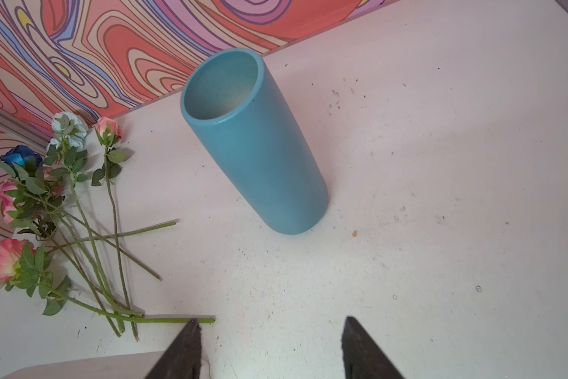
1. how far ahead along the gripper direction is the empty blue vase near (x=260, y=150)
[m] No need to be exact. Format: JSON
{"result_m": 0.13}
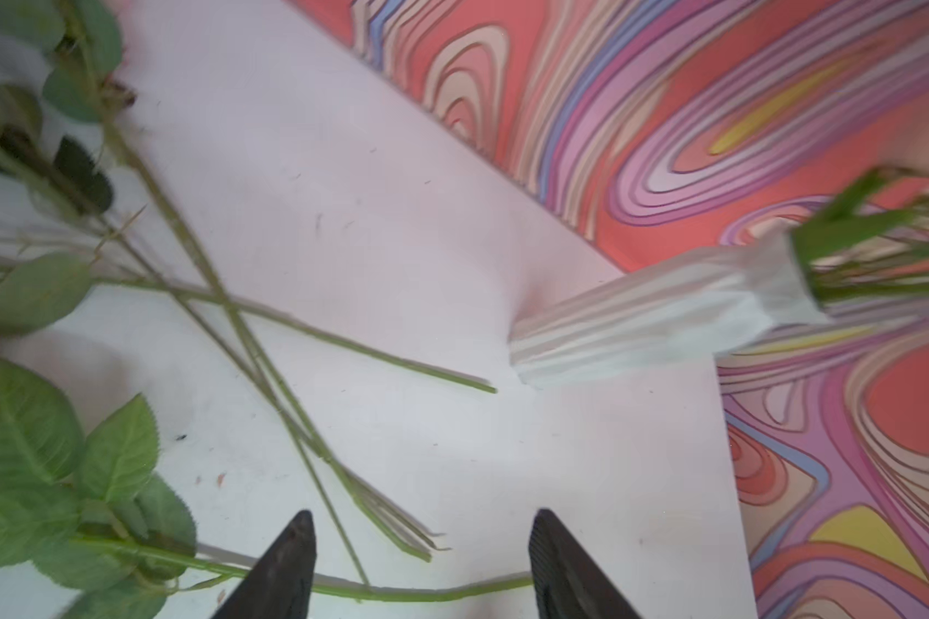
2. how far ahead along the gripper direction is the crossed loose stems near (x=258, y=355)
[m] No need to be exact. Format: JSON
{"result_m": 0.17}
